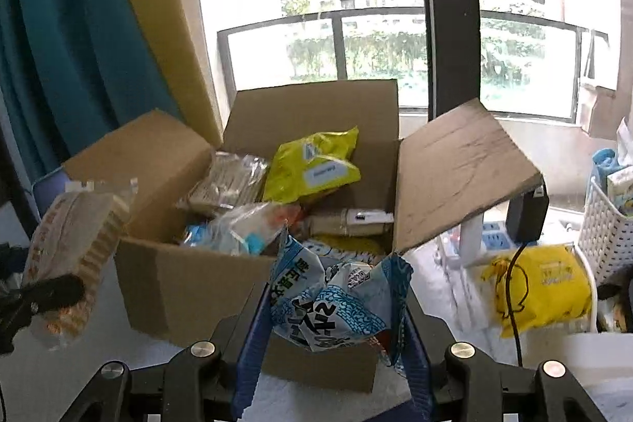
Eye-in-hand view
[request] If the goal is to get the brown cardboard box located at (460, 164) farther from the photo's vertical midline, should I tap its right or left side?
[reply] Left.
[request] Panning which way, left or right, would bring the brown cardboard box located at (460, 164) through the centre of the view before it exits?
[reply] Right.
